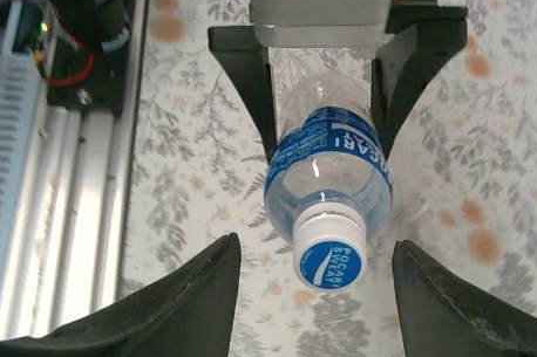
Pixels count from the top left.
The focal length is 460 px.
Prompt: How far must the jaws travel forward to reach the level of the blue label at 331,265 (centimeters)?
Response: 1.4cm

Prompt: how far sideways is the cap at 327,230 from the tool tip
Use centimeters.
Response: right 0.4cm

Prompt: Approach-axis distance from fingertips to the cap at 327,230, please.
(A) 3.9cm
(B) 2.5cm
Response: (B) 2.5cm

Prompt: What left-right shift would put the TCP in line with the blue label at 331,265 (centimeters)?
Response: right 0.6cm

